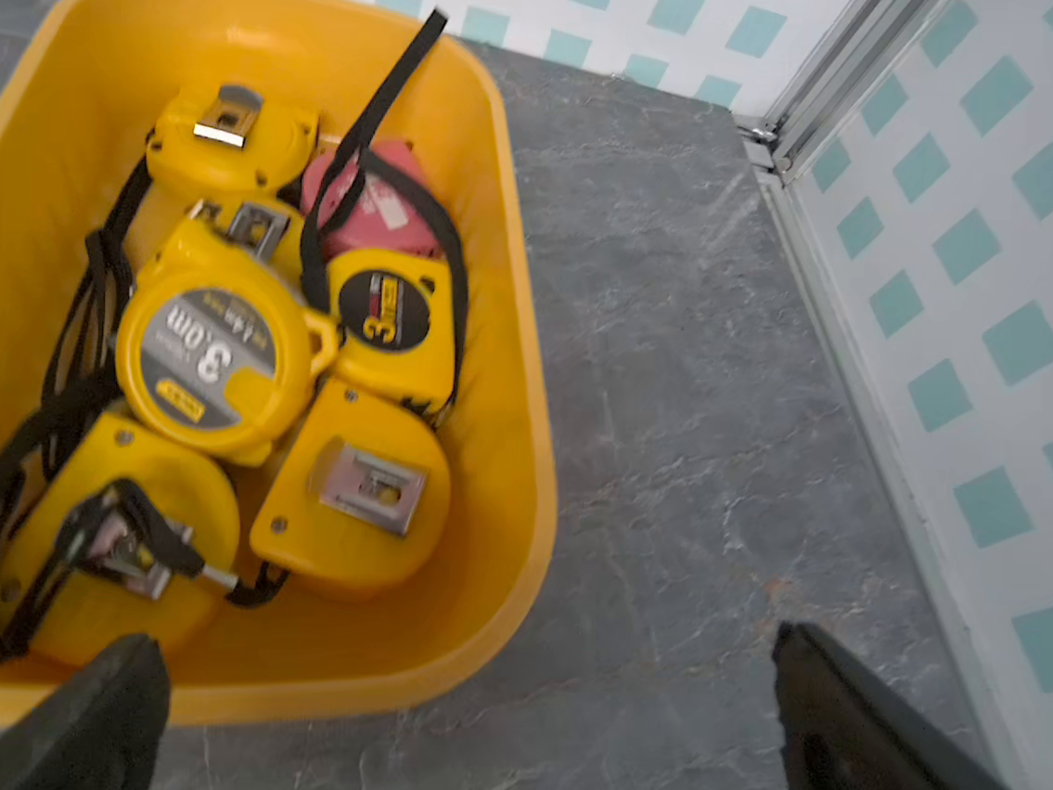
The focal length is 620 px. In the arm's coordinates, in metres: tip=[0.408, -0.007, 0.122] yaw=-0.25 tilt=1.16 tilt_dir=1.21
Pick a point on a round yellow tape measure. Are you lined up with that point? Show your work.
Round yellow tape measure: at (212, 365)
Spot straight below the gripper: (365, 768)
Error right in the picture ≈ -0.064 m
Error up in the picture ≈ 0.092 m
Picture right, in the arm's axes = (cos(yaw), sin(yaw)) = (cos(-0.25), sin(-0.25)) = (0.969, -0.247)
Picture up, in the arm's axes = (-sin(yaw), cos(yaw)) = (0.247, 0.969)
Move = error right × picture right + error up × picture up = -0.064 × (0.969, -0.247) + 0.092 × (0.247, 0.969) = (-0.039, 0.105) m
New position = tip + move = (0.408, -0.007) + (-0.039, 0.105) = (0.369, 0.098) m
Distance to move = √((-0.039)² + 0.105²) = 0.112 m
Lined up (within 0.02 m)? 0.112 ≥ 0.02, so no
